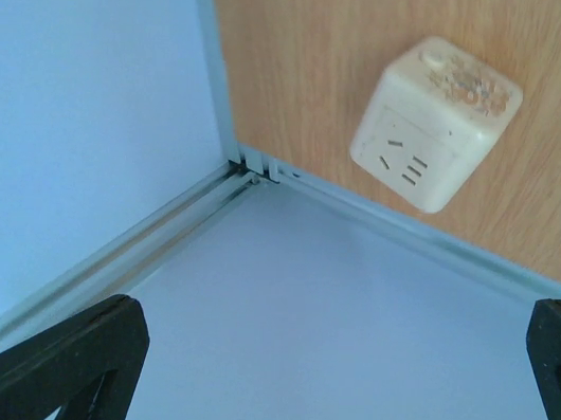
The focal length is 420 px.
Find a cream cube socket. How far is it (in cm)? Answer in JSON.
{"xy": [436, 122], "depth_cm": 17.3}
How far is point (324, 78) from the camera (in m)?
0.27
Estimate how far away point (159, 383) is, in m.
0.27
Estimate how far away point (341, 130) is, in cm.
28.5
